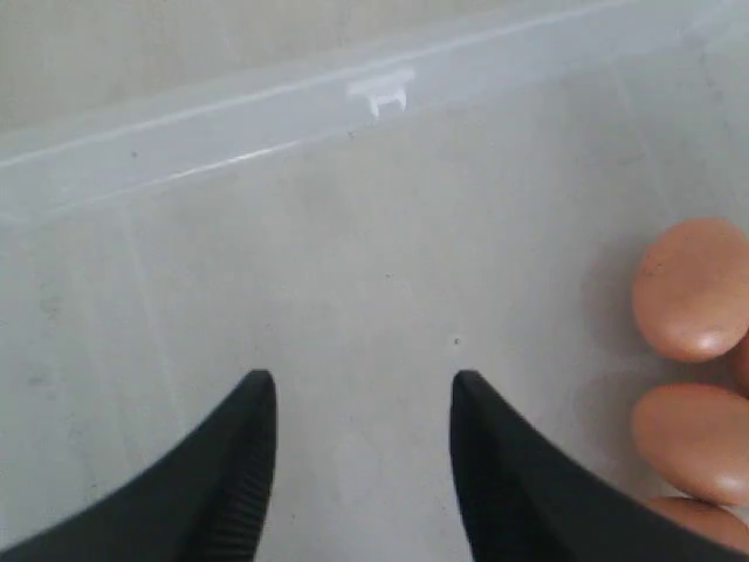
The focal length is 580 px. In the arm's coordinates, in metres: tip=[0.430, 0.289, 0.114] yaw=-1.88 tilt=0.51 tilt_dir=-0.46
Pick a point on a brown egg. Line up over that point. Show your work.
Brown egg: pixel (691, 287)
Going straight down, the gripper lands at: (341, 376)
Gap right in the picture ≈ 0.122 m
Gap up in the picture ≈ 0.036 m
Picture right, in the arm's axes = (cos(yaw), sin(yaw)) = (cos(-1.88), sin(-1.88)) = (-0.304, -0.953)
Picture up, in the arm's axes = (-sin(yaw), cos(yaw)) = (0.953, -0.304)
Move = gap right × picture right + gap up × picture up = 0.122 × (-0.304, -0.953) + 0.036 × (0.953, -0.304) = (-0.003, -0.127) m
Target = tip + move = (0.430, 0.289) + (-0.003, -0.127) = (0.427, 0.162) m
Distance to move = √((-0.003)² + (-0.127)²) = 0.127 m
Already lined up (within 0.02 m)? 0.127 ≥ 0.02, so no
